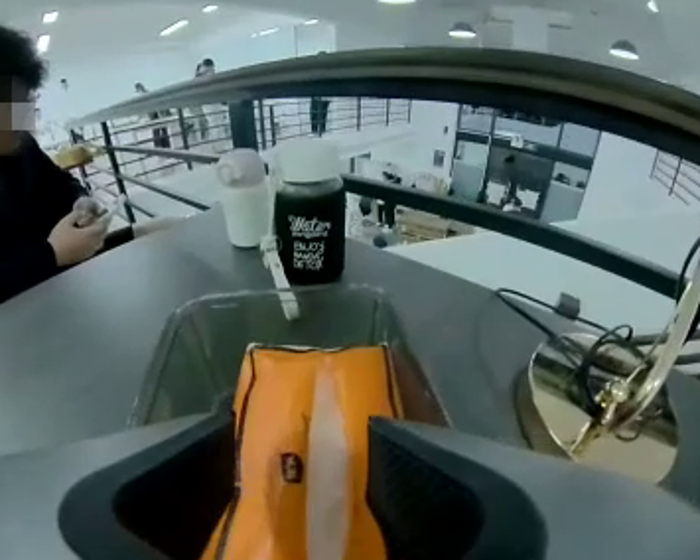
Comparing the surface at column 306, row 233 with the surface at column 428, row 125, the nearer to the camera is the surface at column 306, row 233.
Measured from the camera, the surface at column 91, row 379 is 209 mm away.
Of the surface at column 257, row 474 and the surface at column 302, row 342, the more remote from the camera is the surface at column 302, row 342.
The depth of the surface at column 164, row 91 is 730 mm.
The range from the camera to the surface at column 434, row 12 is 4322 mm.
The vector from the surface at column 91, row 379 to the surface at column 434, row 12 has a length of 6673 mm.
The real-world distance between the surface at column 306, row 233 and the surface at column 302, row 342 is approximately 142 mm.
